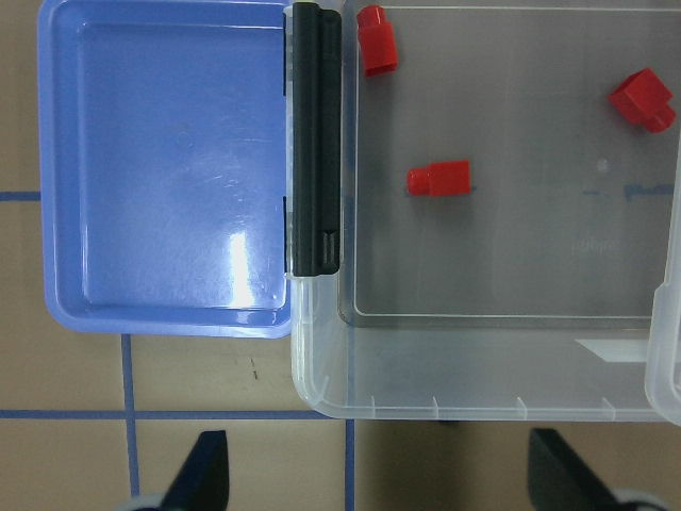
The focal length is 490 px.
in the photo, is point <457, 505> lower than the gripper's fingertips Yes.
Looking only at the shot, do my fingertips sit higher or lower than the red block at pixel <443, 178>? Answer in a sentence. The fingertips are lower in the shot.
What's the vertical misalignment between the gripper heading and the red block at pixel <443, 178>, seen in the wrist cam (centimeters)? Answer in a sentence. Jog 9.9 cm up.
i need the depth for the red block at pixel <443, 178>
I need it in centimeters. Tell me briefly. Maybe 46.4 cm.
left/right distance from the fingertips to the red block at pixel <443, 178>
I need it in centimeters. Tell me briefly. Roughly 8.2 cm right for the red block at pixel <443, 178>.
